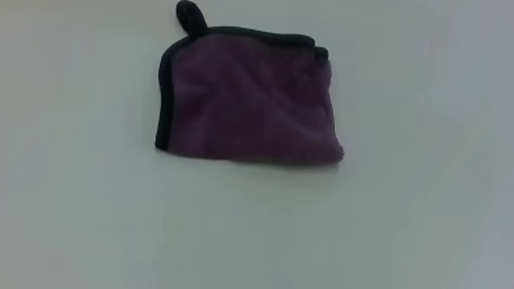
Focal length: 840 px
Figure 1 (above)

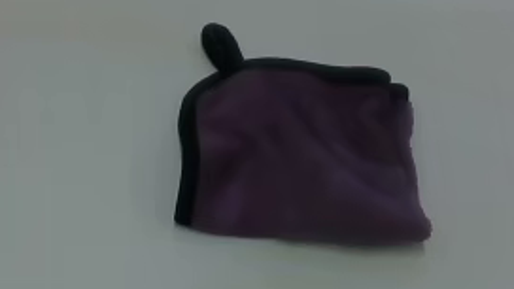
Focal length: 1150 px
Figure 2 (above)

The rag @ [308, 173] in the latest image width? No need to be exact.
122 mm, roughly.
